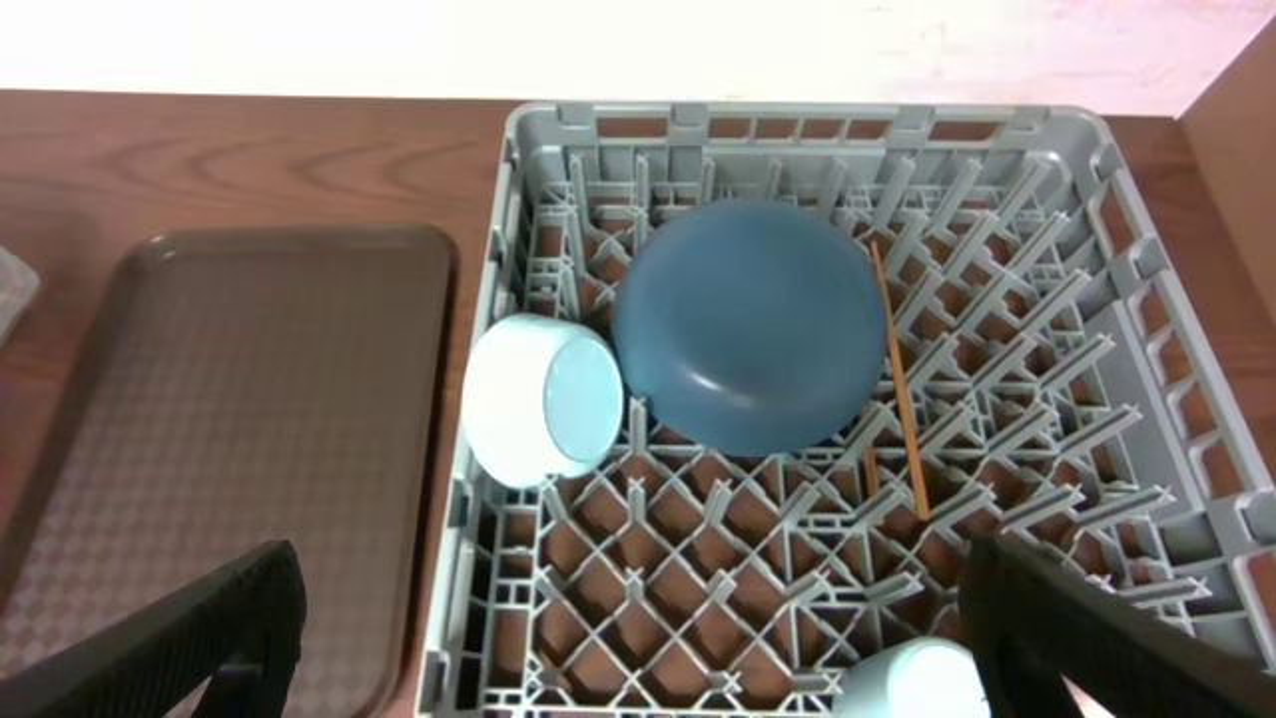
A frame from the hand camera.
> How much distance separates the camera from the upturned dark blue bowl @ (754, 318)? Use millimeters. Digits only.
430
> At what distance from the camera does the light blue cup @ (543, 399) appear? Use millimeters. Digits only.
393
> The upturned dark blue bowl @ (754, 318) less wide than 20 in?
Yes
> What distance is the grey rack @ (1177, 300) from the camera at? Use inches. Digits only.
17
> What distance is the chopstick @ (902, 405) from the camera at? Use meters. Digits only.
0.49
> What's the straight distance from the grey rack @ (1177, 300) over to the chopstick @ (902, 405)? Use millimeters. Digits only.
193
